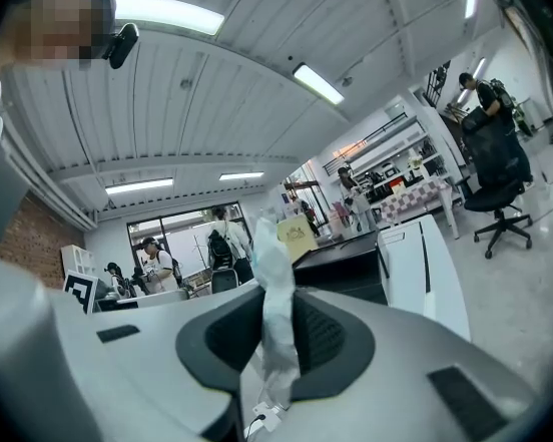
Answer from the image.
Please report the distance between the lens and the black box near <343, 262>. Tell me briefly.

That's 0.33 m.

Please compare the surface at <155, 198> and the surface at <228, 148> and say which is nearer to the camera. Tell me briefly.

It's the surface at <228, 148>.

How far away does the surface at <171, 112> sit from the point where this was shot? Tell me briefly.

It's 1.50 m away.

